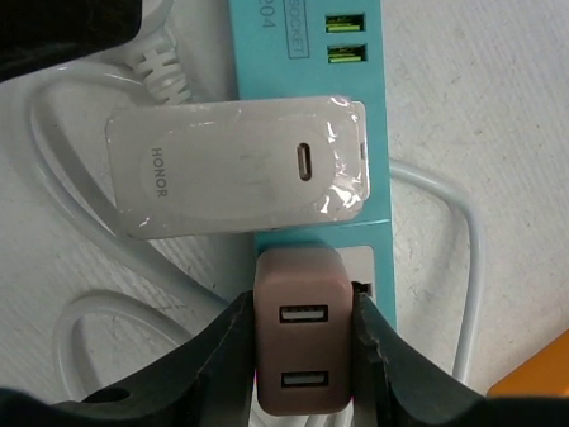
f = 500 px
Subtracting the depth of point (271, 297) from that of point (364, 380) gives -0.041m.
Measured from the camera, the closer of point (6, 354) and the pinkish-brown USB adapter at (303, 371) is the pinkish-brown USB adapter at (303, 371).
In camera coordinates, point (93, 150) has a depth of 0.197m.
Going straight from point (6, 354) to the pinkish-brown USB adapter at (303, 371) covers 0.144m.
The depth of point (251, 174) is 0.109m.
